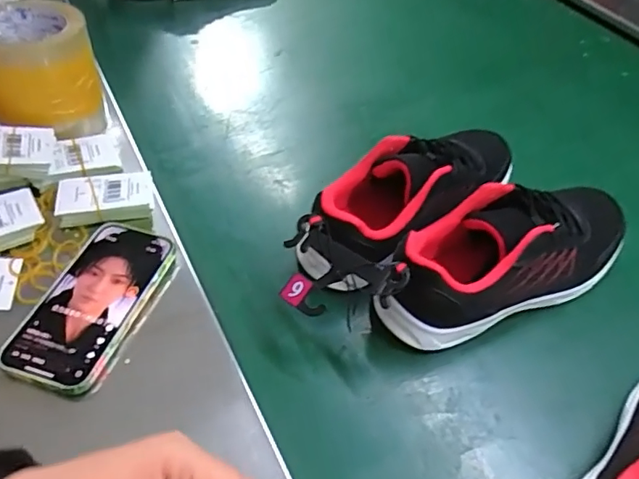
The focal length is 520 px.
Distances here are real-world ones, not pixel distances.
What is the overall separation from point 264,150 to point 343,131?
98mm

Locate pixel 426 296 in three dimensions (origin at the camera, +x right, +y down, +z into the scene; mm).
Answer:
(82, 44, 401)

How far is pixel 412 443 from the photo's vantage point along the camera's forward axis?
1.272ft

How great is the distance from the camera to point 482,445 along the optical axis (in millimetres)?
391

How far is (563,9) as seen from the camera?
84.3cm

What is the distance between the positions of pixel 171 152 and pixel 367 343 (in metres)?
0.312

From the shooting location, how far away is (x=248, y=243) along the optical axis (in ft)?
1.658

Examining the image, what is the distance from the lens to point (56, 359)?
37.8 cm

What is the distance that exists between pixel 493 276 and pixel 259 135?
13.00 inches

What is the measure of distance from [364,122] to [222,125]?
17.4 centimetres

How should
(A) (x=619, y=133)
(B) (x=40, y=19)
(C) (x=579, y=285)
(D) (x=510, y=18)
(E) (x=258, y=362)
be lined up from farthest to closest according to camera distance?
1. (D) (x=510, y=18)
2. (A) (x=619, y=133)
3. (B) (x=40, y=19)
4. (C) (x=579, y=285)
5. (E) (x=258, y=362)

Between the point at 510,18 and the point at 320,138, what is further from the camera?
the point at 510,18

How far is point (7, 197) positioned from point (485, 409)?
17.55 inches

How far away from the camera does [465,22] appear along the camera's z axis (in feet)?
3.006

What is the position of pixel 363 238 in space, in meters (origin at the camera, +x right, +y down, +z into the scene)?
(0.037, -0.001, 0.438)

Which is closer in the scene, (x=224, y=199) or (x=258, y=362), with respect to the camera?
(x=258, y=362)

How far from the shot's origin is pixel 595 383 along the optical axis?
0.425 metres

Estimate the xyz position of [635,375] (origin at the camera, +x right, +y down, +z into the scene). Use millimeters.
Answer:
(259, 111, 428)

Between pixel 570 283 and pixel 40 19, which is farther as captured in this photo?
pixel 40 19

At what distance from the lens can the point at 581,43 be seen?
794 millimetres

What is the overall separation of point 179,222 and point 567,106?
18.93 inches

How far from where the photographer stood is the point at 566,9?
842 millimetres

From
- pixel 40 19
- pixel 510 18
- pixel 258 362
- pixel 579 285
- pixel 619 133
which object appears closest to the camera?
pixel 258 362
